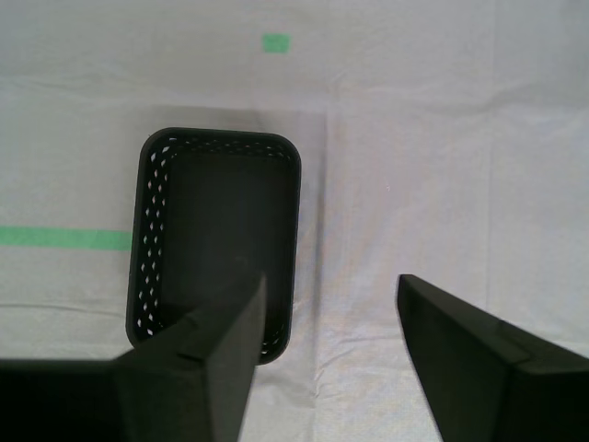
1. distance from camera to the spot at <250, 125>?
36.1cm
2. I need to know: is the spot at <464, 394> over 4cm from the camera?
Yes
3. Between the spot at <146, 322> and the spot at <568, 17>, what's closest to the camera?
The spot at <146, 322>
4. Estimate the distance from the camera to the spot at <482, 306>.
35.7cm
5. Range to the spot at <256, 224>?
35.5cm
